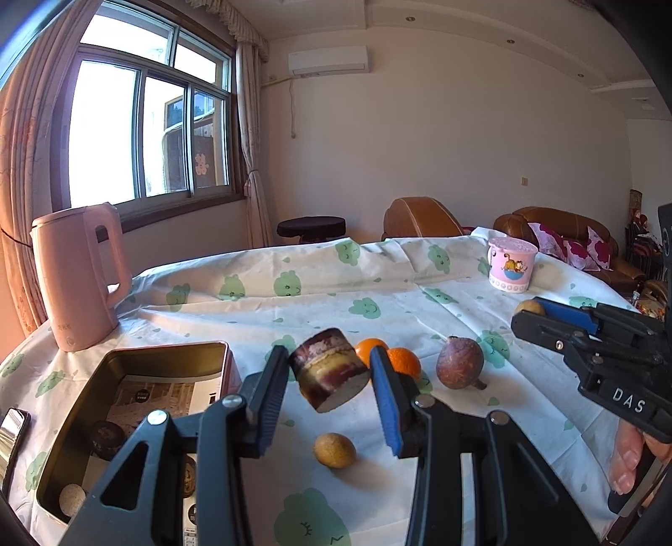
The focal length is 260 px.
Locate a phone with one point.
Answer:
(13, 433)

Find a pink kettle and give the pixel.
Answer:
[80, 273]

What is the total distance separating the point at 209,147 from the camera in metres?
1.79

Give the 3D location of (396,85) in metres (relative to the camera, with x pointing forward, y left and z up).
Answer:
(1.879, -0.671, 1.991)

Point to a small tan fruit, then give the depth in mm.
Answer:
(335, 450), 142 mm

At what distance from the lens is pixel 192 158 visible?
4.924ft

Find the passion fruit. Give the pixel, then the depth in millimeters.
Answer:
[459,368], 188 millimeters

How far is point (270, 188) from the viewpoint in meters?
2.42

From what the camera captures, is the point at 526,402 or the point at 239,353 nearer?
the point at 526,402

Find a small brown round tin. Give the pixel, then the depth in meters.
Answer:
(330,374), 0.103 meters

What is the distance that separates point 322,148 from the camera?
7.415 ft

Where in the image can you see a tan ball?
(72, 498)

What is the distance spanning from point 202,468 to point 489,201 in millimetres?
2906

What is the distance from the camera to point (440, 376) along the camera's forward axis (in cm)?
20.4

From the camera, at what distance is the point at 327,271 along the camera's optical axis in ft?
1.40

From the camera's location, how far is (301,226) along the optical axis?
81.29 inches

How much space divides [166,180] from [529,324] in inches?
73.63

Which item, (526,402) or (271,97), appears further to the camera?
(271,97)

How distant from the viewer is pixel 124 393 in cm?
19.0

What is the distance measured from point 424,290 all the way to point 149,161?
165.4 centimetres

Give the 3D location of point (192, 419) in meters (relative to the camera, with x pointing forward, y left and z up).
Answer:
(0.070, 0.046, -0.045)

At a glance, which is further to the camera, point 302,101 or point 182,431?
point 302,101

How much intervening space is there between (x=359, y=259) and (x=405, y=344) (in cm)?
20.3
